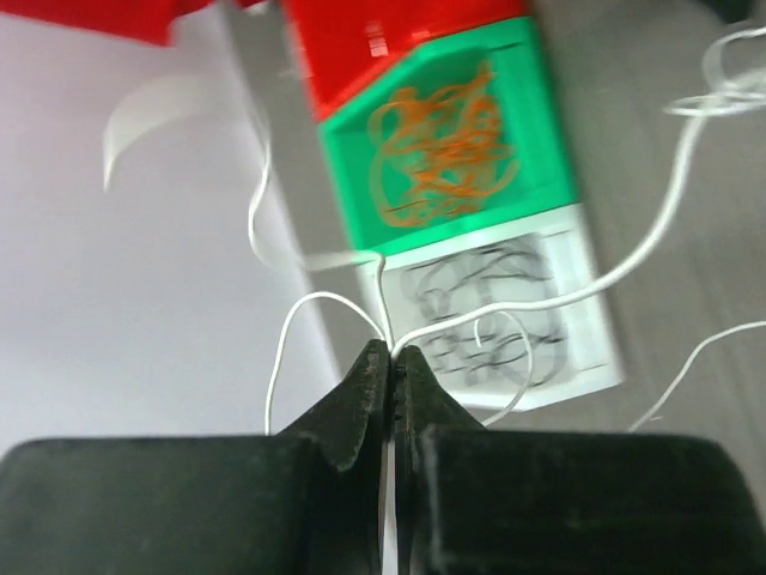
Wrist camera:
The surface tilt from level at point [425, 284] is 60°.
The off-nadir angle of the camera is 54°.
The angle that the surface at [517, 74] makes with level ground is 41°.
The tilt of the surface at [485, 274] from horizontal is 12°.
